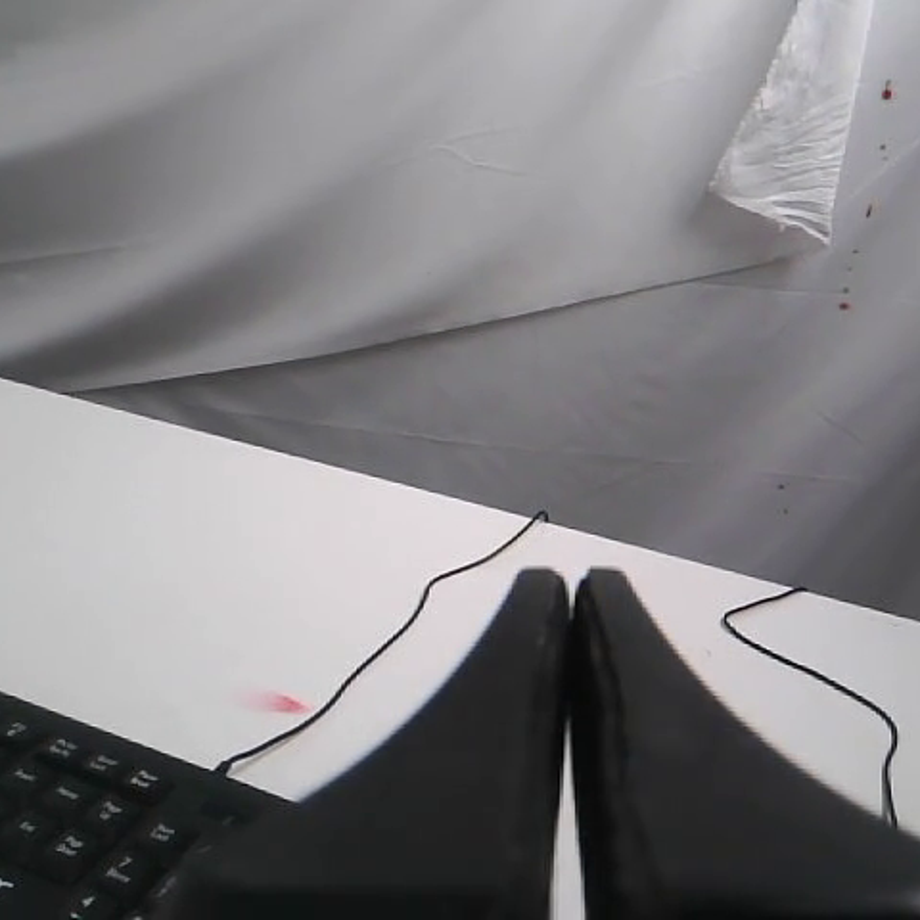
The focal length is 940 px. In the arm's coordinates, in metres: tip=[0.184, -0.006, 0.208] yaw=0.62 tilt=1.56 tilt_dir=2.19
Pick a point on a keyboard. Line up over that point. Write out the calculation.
Keyboard: pixel (62, 804)
Where the gripper would land: below the picture
Offset right in the picture ≈ -0.147 m
Offset up in the picture ≈ 0.181 m
Picture right, in the arm's axes = (cos(yaw), sin(yaw)) = (cos(0.62), sin(0.62)) = (0.814, 0.581)
Picture up, in the arm's axes = (-sin(yaw), cos(yaw)) = (-0.581, 0.814)
Move = offset right · picture right + offset up · picture up = -0.147 · (0.814, 0.581) + 0.181 · (-0.581, 0.814) = (-0.225, 0.062) m
Goal = tip + move = (0.184, -0.006) + (-0.225, 0.062) = (-0.041, 0.056) m
Length of the move = √((-0.225)² + 0.062²) = 0.233 m
Lined up to begin with (within 0.02 m)? 0.233 ≥ 0.02, so no
